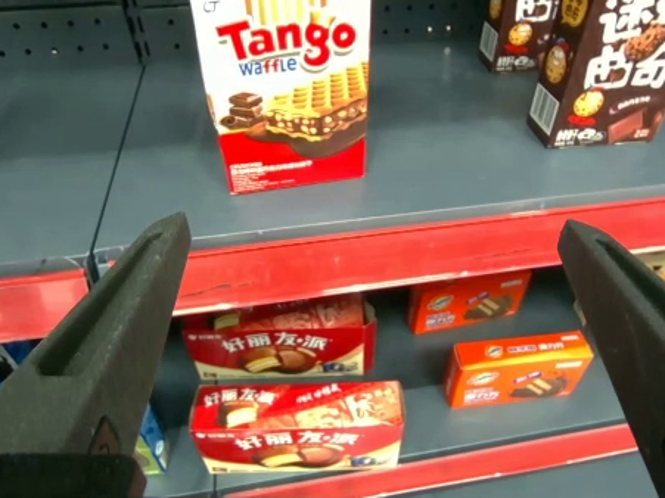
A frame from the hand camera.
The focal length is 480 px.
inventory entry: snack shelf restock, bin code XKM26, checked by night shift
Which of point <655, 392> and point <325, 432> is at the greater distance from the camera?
Point <325, 432>.
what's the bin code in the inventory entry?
XKM26
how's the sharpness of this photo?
a bit soft and grainy
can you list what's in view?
snack boxes, shelves, two gripper fingers
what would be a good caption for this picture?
a gripper reaches toward store shelves stocked with boxed snacks.
